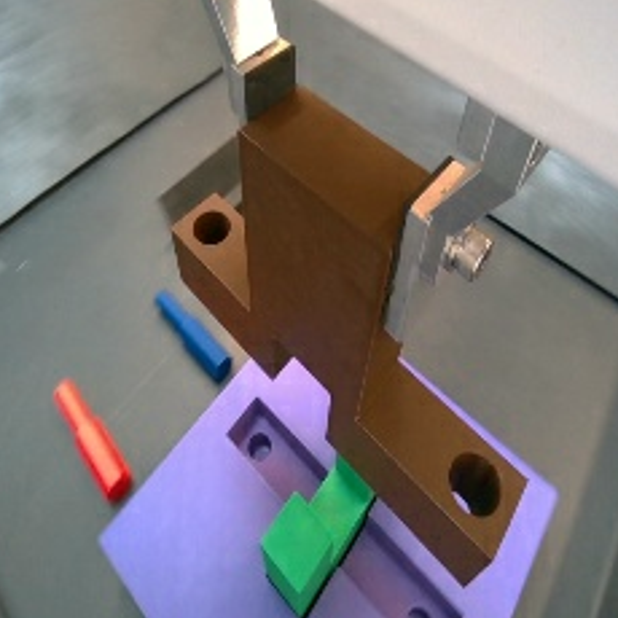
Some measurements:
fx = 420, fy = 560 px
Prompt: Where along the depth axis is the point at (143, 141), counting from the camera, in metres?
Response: 0.576 metres

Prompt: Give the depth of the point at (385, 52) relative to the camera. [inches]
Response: 22.3 inches

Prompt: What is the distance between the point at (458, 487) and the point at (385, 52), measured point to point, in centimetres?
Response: 49.3 centimetres

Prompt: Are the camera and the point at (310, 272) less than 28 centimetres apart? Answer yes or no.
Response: Yes

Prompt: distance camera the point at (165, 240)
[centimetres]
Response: 48.8 centimetres

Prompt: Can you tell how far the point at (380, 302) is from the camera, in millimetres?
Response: 131 millimetres

